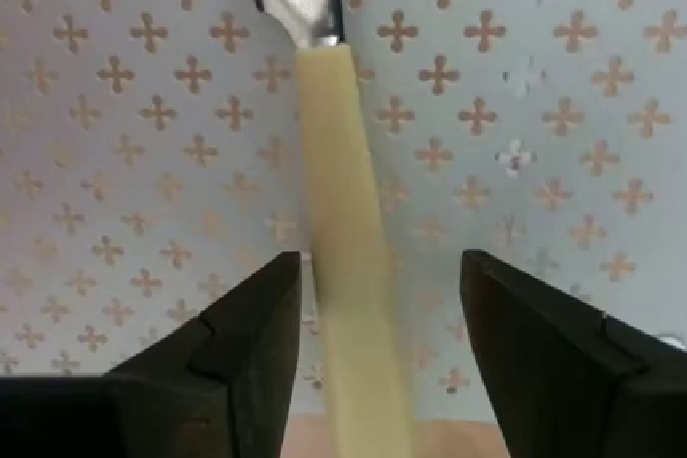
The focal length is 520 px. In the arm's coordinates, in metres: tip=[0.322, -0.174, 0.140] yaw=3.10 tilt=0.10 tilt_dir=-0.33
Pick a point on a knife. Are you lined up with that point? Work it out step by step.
Knife: pixel (336, 197)
Spot straight below the gripper: (379, 269)
Gap right in the picture: about -0.010 m
Gap up in the picture: about 0.016 m
Picture right, in the arm's axes = (cos(yaw), sin(yaw)) = (cos(3.10), sin(3.10)) = (-0.999, 0.042)
Picture up, in the arm's axes = (-sin(yaw), cos(yaw)) = (-0.042, -0.999)
Move = gap right * picture right + gap up * picture up = -0.010 * (-0.999, 0.042) + 0.016 * (-0.042, -0.999) = (0.009, -0.016) m
Target = tip + move = (0.322, -0.174) + (0.009, -0.016) = (0.331, -0.190) m
Length of the move = sqrt(0.009^2 + (-0.016)^2) = 0.018 m
Lined up (within 0.02 m)? 0.018 < 0.02, so yes
